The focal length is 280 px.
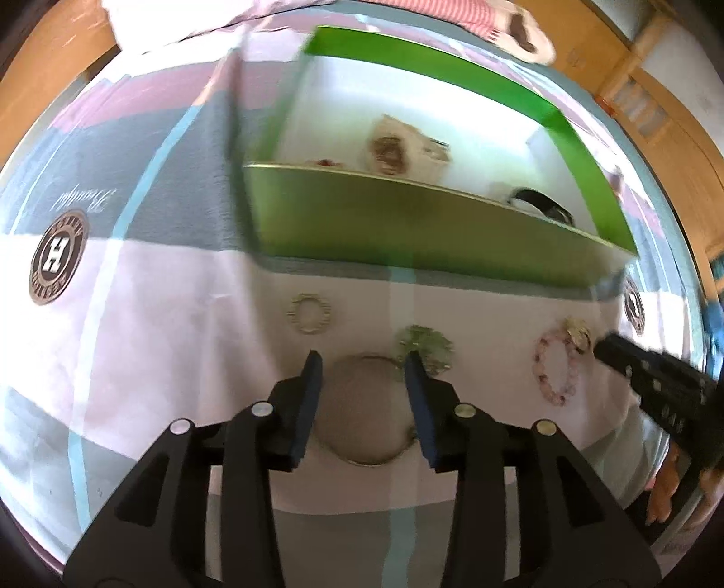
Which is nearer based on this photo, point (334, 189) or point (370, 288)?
point (334, 189)

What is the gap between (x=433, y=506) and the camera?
0.392ft

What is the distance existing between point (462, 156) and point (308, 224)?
7.15 inches

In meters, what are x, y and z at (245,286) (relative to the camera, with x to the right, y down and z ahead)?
(-0.062, -0.001, 0.140)

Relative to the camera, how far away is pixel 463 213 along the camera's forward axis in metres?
0.116

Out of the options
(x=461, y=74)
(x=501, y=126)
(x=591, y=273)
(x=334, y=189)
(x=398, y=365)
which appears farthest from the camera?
(x=501, y=126)

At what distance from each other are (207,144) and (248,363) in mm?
170

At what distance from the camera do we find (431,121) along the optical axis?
9.44 inches

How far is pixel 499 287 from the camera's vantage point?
0.592ft

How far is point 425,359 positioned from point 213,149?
0.210 meters

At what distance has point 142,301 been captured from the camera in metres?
0.126

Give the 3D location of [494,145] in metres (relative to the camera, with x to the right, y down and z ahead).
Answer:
(0.146, -0.157, 0.253)

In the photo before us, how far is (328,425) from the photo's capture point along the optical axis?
0.128m

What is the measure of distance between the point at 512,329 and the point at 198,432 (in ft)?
0.614

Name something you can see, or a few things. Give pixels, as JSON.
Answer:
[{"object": "metal bangle", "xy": [362, 409]}]

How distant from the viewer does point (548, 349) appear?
0.565ft

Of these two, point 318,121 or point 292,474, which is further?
point 318,121

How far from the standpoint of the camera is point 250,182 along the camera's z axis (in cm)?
9.7
